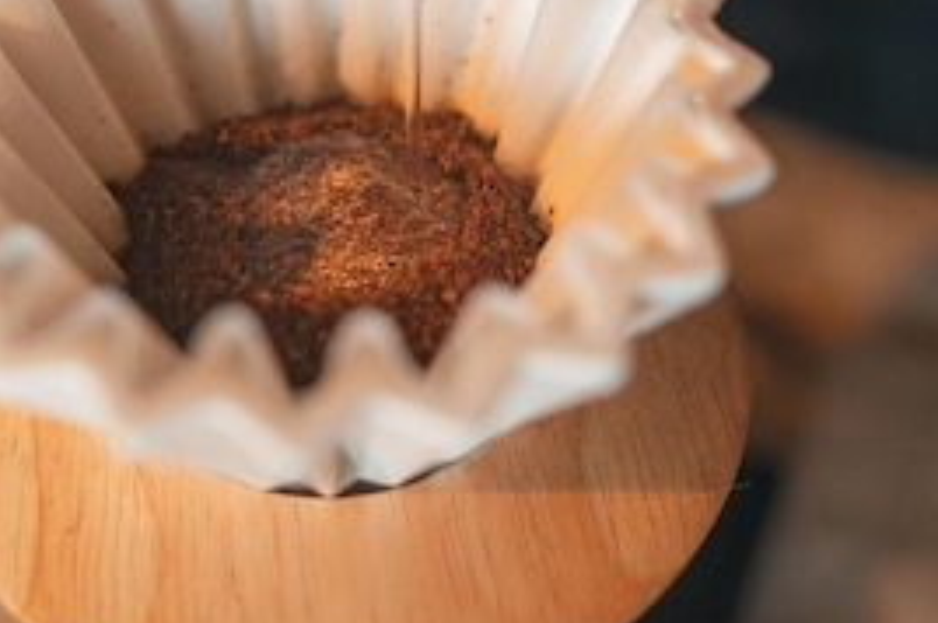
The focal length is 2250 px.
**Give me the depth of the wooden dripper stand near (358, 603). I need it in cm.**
31.1 centimeters, roughly.

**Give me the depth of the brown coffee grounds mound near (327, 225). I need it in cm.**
33.0 centimeters, roughly.

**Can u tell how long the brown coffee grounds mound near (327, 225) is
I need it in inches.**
It's 2.4 inches long.

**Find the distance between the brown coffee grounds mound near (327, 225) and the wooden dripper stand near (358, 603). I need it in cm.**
It comes to 5.5 centimeters.

